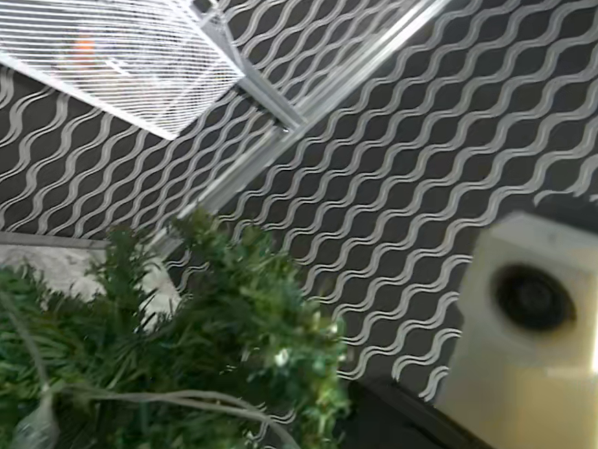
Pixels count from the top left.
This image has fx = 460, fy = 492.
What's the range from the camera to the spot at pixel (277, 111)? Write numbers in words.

Thirty-two inches

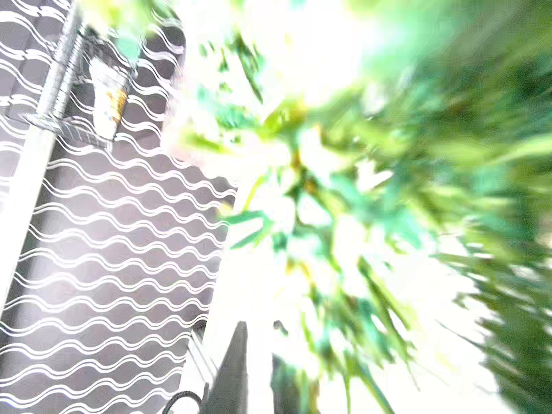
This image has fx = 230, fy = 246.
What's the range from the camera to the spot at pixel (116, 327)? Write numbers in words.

Twenty inches

